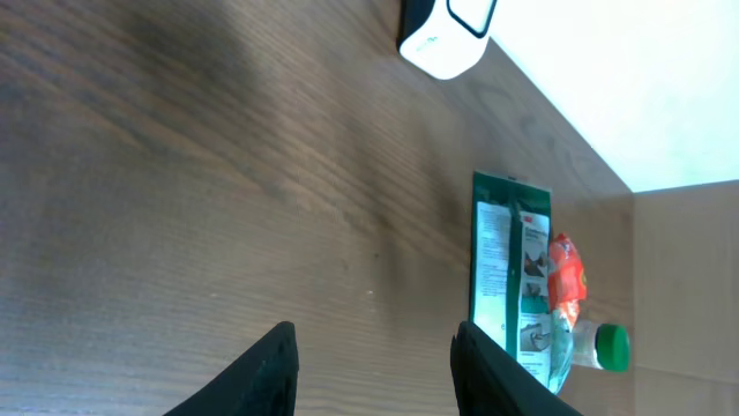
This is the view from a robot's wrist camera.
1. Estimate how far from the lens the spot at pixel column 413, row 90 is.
432 millimetres
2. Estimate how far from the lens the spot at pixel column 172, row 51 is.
263 millimetres
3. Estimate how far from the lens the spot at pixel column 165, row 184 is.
251 millimetres
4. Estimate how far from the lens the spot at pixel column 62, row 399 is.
207 millimetres
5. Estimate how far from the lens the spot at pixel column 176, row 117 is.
260 millimetres
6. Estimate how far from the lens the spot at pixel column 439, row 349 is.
416 millimetres
